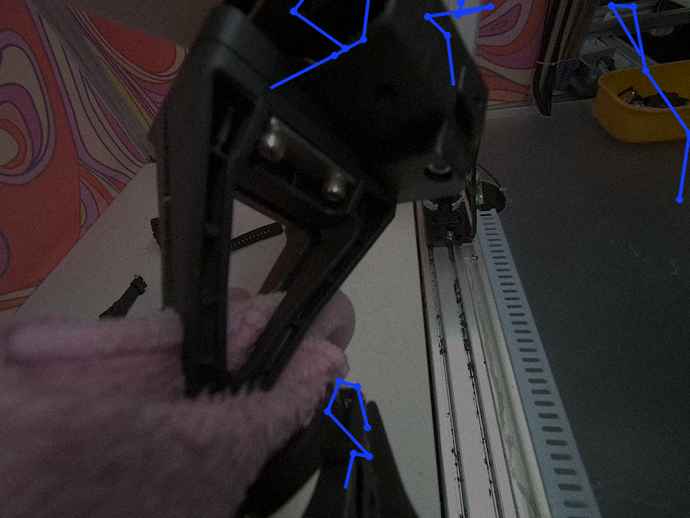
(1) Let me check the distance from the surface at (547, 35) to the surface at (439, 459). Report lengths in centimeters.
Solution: Approx. 71.7 cm
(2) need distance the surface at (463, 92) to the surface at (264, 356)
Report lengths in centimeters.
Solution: Approx. 8.2 cm
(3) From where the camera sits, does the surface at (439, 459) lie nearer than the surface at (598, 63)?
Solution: Yes
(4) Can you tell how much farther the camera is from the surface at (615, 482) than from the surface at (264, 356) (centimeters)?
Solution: Approx. 17.0 cm
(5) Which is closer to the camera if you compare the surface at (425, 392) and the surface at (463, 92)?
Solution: The surface at (463, 92)
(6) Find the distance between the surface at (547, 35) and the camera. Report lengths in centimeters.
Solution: Approx. 54.7 cm
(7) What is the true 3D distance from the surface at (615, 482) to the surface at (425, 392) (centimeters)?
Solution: Approx. 17.1 cm
